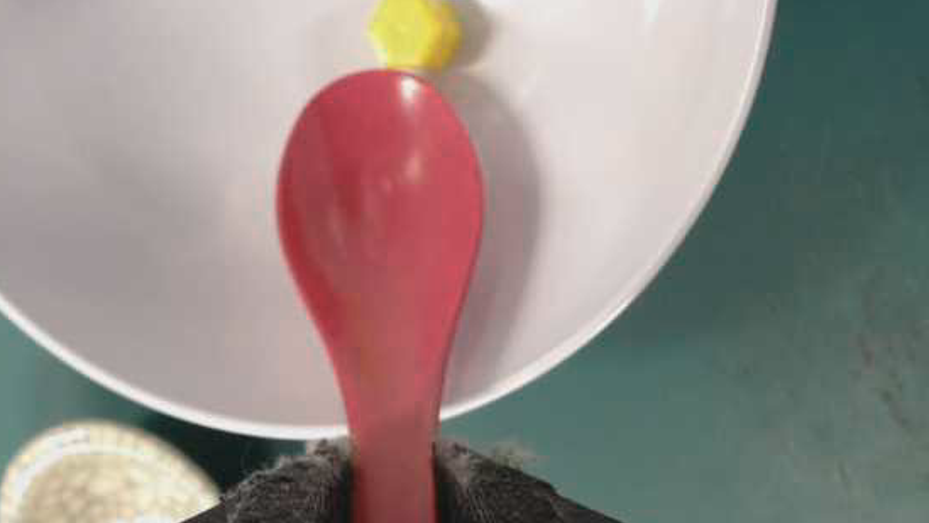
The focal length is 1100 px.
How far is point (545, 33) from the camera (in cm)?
19.7
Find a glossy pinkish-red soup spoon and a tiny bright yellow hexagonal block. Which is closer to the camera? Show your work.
Glossy pinkish-red soup spoon: pixel (379, 215), depth ≈ 16.8 cm
Tiny bright yellow hexagonal block: pixel (415, 27), depth ≈ 19.3 cm
Compare the depths: 16.8 < 19.3
Closer to the camera: glossy pinkish-red soup spoon
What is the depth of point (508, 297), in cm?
18.9
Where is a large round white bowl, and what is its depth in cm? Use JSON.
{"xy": [102, 198], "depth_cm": 20.3}
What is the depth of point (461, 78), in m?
0.20
